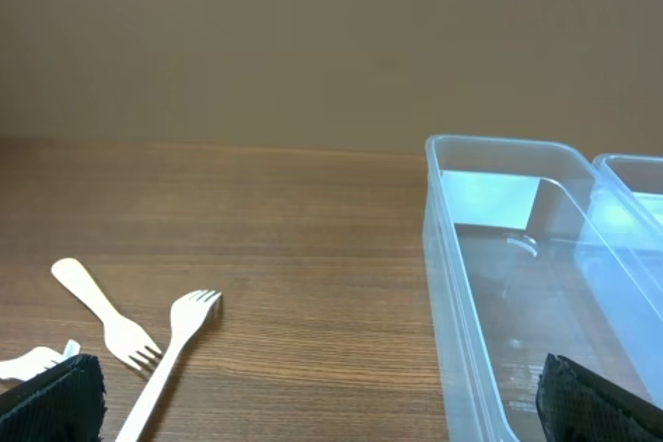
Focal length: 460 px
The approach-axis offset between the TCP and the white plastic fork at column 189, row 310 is 196 millimeters.
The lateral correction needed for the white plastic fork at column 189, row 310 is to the left.
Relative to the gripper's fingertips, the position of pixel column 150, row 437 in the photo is lower.
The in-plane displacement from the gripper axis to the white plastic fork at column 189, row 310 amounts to 98 millimeters to the left and 136 millimeters down.
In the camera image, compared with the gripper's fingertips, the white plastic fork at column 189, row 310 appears higher.
